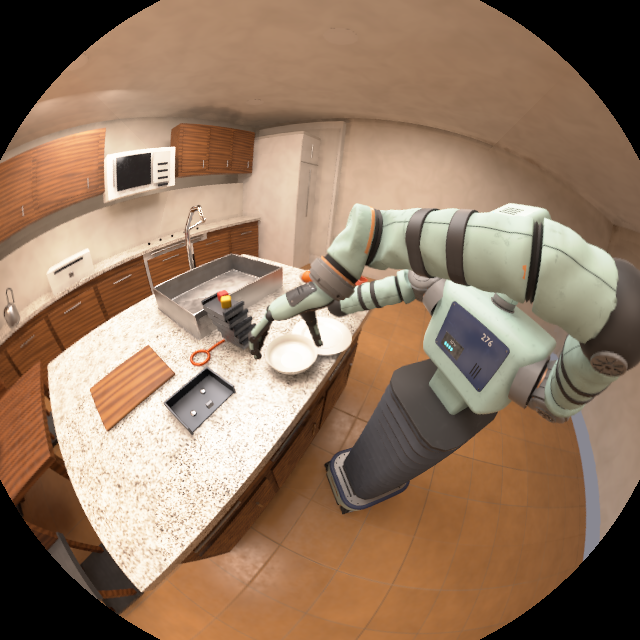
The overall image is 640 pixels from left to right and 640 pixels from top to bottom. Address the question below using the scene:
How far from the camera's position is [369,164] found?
289.8 centimetres

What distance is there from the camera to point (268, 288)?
1.162 meters

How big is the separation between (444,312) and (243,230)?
364.4 centimetres

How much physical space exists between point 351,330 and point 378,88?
276.5 centimetres

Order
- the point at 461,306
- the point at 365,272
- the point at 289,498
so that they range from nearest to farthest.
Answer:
the point at 461,306, the point at 289,498, the point at 365,272

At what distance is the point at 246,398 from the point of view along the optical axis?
0.639 m

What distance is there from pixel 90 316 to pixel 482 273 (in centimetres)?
305.5

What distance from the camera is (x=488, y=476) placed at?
1058 millimetres

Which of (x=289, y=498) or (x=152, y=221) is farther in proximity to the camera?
(x=152, y=221)

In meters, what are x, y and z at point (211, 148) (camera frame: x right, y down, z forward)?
(-1.615, -2.553, 2.197)

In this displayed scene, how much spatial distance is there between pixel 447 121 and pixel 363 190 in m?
1.893

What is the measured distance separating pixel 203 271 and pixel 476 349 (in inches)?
55.16

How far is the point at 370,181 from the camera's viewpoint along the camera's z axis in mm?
3054

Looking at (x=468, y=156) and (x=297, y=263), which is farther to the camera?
(x=297, y=263)

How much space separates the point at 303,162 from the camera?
109.32 inches

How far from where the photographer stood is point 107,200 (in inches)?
49.25

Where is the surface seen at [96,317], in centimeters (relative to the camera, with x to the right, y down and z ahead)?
(-260.2, -2.9, 153.6)

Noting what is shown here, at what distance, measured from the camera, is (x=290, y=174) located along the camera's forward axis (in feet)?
9.563

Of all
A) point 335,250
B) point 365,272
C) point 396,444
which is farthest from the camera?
point 365,272

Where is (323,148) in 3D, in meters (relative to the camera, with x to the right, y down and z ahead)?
(0.061, -2.989, 2.926)

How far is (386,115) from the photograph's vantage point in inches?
83.96

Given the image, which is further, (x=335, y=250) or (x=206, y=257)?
(x=206, y=257)

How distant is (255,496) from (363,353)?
1793mm
